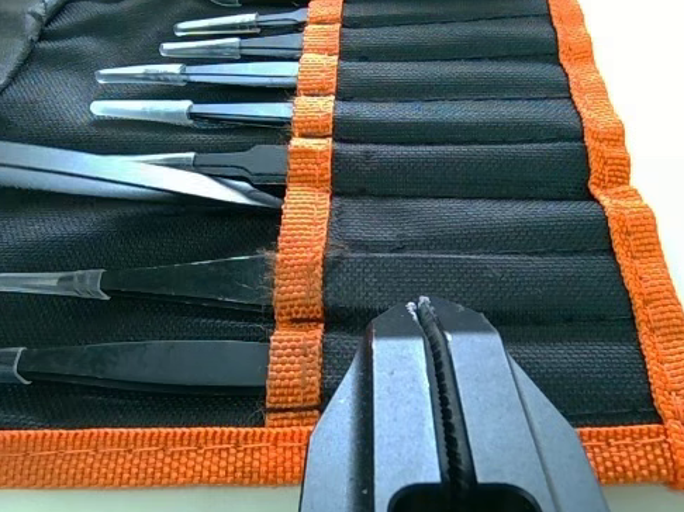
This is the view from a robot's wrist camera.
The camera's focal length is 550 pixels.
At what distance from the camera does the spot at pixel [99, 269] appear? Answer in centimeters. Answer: 11.8
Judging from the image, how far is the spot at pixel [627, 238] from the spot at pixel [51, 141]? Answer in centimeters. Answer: 13.9
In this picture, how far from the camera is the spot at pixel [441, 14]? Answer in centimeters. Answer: 16.4
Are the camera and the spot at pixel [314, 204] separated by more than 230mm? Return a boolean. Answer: false
